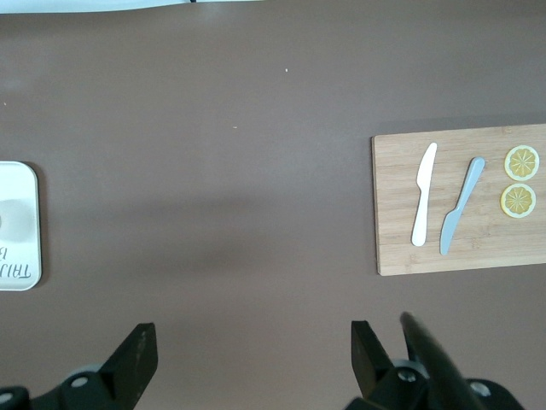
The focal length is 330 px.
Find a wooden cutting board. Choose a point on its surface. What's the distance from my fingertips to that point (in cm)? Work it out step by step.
Where the fingertips would meet: at (253, 326), depth ~ 16.4 cm
Wooden cutting board: at (490, 239), depth ~ 56.2 cm
Forward = object depth - fingertip depth = 56.2 - 16.4 = 39.8 cm
Right of the fingertips ~ 38.0 cm
Down from the fingertips ~ -0.3 cm
Total distance = sqrt(forward**2 + right**2 + down**2) = sqrt(39.8**2 + 38.0**2 + (-0.3)**2) = 55.0 cm
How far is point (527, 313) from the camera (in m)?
0.586
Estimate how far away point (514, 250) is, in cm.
56.4
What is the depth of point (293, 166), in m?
0.559
